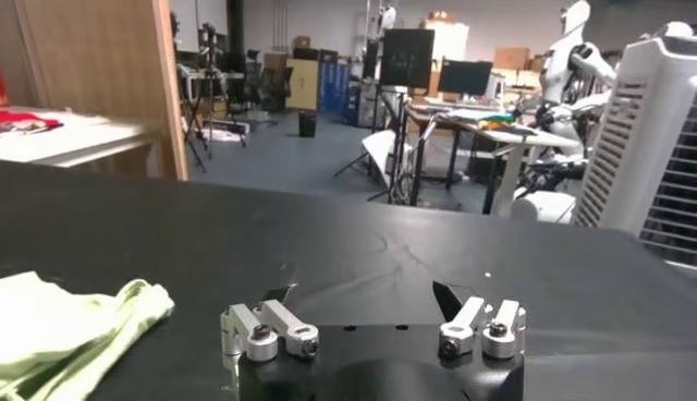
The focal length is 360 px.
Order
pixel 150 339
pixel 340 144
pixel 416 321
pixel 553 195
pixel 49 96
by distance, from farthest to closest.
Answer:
pixel 340 144 > pixel 553 195 > pixel 49 96 > pixel 416 321 > pixel 150 339

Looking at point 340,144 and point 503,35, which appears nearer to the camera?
point 340,144

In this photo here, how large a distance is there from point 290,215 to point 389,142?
3108mm

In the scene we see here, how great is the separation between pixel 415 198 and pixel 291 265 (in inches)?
79.11

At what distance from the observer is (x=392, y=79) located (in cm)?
220.2

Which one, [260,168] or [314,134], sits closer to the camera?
[260,168]

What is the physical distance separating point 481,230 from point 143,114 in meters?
1.47

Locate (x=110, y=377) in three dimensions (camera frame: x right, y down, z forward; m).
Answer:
(-0.172, 0.123, 0.254)

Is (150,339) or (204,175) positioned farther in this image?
(204,175)

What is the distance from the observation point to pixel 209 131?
4.42 metres

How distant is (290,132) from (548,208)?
402.5 cm

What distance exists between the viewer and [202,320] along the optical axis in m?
0.32

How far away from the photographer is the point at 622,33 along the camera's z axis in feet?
21.60

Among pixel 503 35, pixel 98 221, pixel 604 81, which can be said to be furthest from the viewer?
pixel 503 35

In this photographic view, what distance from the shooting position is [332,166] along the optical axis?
3945mm

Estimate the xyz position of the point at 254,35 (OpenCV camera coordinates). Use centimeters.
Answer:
(-194.9, -347.3, 725.1)

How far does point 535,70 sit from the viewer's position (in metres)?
6.48

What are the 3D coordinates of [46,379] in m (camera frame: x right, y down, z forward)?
(-0.205, 0.117, 0.240)

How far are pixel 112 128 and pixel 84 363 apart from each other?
1037 millimetres

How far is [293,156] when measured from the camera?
166.26 inches

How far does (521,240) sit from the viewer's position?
525 mm

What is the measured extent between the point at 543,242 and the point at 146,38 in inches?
60.28

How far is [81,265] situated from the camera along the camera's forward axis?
381mm
